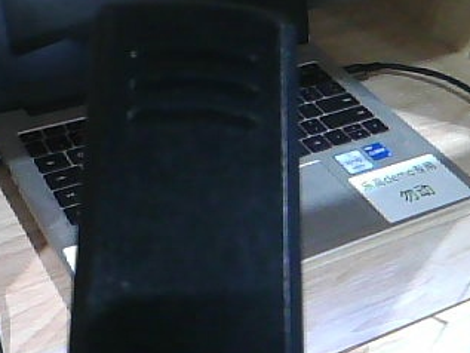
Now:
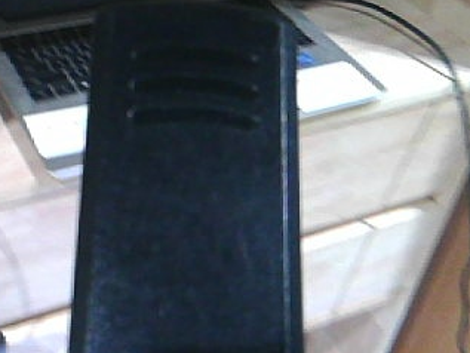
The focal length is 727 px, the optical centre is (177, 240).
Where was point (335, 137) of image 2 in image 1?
[418, 240]
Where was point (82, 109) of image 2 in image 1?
hidden
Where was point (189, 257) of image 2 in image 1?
moved
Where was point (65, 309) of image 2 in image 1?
out of view
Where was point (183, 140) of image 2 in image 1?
moved
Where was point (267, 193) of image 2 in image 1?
moved
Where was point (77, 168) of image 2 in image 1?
hidden
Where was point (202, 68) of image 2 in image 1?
moved
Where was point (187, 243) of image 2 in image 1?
moved
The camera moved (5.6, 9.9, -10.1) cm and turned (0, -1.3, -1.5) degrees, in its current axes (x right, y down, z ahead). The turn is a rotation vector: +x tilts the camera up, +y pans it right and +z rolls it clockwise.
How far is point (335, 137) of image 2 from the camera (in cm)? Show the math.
In image 1: (418, 240)
Lens distortion: small
With the camera's turn undone = (418, 240) rotated by (0, 1.3, 1.5) degrees = (436, 247)
Shift in y = 247 - 137 = 110 px
Pixels from centre = 247 - 240 = 7 px
Depth = (focal length × move down - pixels from centre × move ahead) / shift = (727 × 9.9 - 7 × (-10.1)) / 110 = (7197.3 - (-70.7)) / 110 = 7268 / 110 = 66.1 cm
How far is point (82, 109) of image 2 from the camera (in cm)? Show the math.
In image 1: hidden, so can't triangulate
Depth by eye ≈ 58.7 cm
